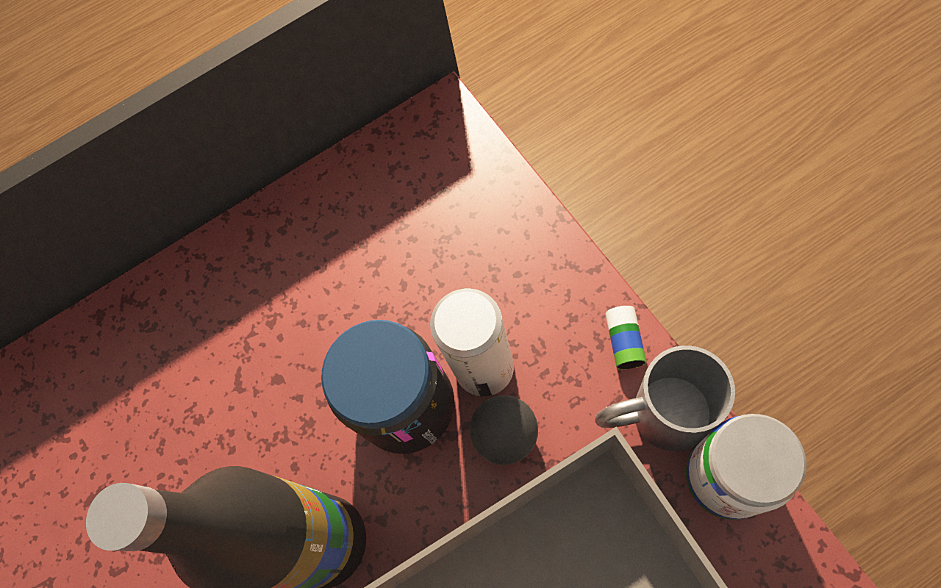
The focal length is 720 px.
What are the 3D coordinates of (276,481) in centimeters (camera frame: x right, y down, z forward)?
(-12.4, 11.9, 45.8)

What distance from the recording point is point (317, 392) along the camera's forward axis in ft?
2.159

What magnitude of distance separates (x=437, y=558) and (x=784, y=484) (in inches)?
10.59

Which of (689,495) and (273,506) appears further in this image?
(689,495)

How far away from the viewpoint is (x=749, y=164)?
1469 mm

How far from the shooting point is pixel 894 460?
48.63 inches

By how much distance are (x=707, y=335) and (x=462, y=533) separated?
94.1cm

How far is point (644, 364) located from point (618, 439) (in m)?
0.106

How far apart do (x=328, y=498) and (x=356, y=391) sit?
0.091 m

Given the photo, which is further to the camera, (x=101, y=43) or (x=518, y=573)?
(x=101, y=43)

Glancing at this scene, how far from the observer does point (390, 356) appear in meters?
0.538

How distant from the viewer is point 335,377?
21.14 inches

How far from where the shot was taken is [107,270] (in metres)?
0.733

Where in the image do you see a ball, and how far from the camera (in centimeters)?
[503,430], 56.8 centimeters

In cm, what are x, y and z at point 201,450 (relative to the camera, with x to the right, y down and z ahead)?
(-24.4, 14.2, 65.2)

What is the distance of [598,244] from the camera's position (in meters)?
1.448

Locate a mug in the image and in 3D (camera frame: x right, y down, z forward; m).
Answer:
(678, 398), at (0.177, 0.088, 0.612)

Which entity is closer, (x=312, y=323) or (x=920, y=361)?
(x=312, y=323)

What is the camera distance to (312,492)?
1.705ft
